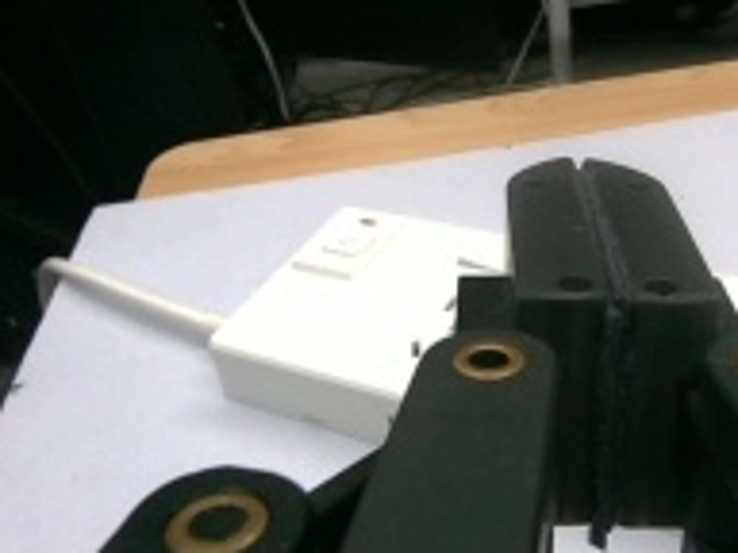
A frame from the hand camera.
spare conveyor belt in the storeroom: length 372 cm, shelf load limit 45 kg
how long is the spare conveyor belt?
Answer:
372 cm
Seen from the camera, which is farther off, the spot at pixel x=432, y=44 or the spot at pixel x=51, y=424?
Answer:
spot at pixel x=432, y=44
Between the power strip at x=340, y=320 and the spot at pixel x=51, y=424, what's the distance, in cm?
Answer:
10.8
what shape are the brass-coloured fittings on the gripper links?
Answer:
round rings
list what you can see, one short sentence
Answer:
A black gripper, a white power strip with a cord, a pale tabletop with a wooden edge, and some cables in the dark background.
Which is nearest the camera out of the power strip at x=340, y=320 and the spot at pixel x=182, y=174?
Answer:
power strip at x=340, y=320
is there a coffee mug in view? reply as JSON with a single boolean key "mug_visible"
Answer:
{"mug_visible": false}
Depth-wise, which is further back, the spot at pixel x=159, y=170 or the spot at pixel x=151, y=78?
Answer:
spot at pixel x=151, y=78
